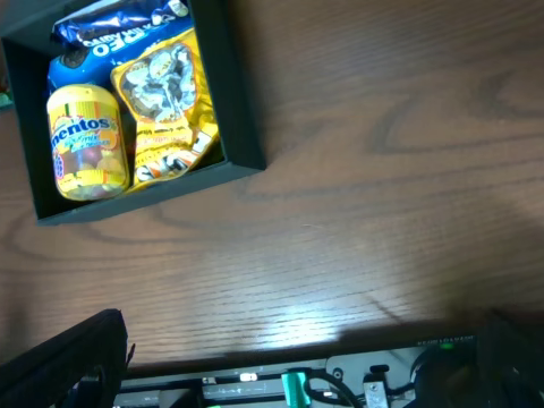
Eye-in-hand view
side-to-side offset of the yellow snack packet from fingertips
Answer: left by 121 millimeters
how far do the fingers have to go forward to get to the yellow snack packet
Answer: about 262 millimeters
